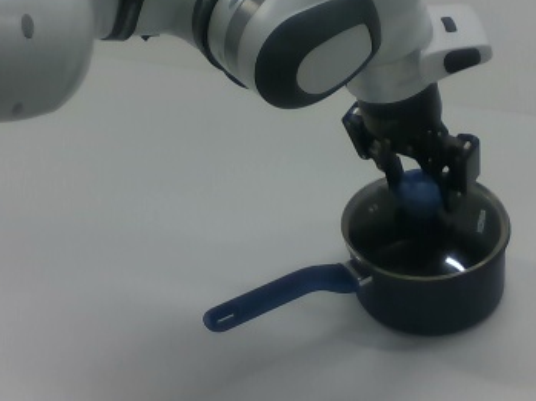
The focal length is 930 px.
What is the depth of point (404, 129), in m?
0.839
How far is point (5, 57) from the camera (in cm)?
56.3
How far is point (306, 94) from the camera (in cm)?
72.3
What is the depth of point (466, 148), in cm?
84.9
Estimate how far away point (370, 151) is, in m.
0.949
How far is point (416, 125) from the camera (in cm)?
83.8
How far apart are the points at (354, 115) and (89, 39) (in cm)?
37.6
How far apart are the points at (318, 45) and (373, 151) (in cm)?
27.5
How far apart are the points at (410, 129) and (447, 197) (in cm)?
11.2
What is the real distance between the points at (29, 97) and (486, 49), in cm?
40.1
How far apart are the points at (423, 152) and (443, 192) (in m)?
0.057
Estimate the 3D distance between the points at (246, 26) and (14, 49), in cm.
20.8
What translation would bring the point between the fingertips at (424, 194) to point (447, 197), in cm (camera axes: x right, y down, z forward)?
1.4, 0.0, -4.3
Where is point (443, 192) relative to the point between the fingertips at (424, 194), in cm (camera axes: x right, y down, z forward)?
0.9, -0.5, -4.7
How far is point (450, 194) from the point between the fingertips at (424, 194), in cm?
4.8
